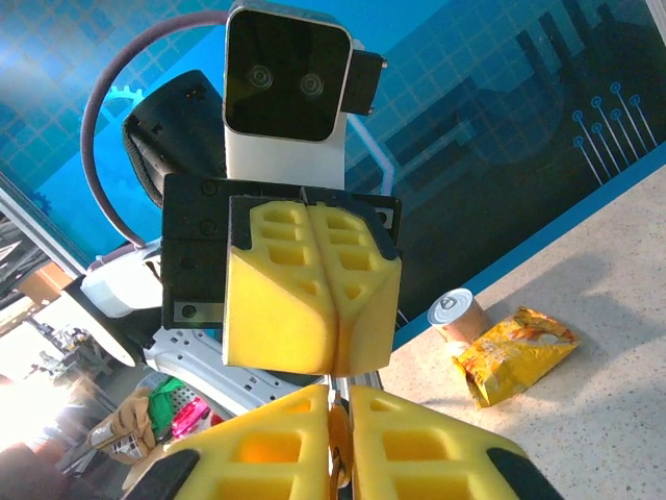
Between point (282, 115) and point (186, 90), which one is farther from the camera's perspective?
point (186, 90)

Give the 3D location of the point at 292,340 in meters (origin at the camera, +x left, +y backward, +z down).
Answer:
(0.010, -0.098, 0.021)

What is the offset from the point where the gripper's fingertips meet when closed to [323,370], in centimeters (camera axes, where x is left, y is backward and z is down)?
(0.4, -0.1, -0.8)

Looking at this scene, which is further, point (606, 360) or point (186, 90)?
point (606, 360)

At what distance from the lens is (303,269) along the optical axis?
109mm

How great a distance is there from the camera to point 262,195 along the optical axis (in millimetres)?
162

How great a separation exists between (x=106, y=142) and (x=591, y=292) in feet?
2.510

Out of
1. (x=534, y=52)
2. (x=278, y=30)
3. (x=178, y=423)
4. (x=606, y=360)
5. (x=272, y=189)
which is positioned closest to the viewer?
(x=278, y=30)

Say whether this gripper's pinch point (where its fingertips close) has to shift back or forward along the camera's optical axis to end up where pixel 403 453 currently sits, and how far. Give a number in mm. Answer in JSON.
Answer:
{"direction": "back", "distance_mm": 21}

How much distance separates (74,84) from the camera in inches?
25.19

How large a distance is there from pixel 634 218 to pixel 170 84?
0.653 meters

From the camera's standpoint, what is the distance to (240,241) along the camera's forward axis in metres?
0.114

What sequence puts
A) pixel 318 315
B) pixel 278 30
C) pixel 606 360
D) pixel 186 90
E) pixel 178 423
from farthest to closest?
pixel 178 423
pixel 606 360
pixel 186 90
pixel 278 30
pixel 318 315

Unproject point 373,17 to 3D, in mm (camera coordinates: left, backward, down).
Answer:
(-60, -633, -371)

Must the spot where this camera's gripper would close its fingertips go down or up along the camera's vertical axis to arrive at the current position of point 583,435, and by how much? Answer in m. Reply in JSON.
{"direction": "down", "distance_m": 0.143}

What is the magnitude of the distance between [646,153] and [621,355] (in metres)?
0.472

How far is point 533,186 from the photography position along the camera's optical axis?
0.726 m

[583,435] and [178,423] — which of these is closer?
[583,435]

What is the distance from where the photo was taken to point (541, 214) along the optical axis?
0.742m

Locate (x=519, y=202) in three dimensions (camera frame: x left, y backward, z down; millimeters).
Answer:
(-335, -733, -93)

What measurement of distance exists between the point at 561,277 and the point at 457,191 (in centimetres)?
22.5

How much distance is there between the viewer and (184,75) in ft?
0.724

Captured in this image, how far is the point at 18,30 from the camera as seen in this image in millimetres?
613

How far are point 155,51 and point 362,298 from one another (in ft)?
2.252

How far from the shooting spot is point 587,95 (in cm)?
68.3

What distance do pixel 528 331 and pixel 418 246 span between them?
28.4cm

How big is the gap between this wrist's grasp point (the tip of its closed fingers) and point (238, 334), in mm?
33
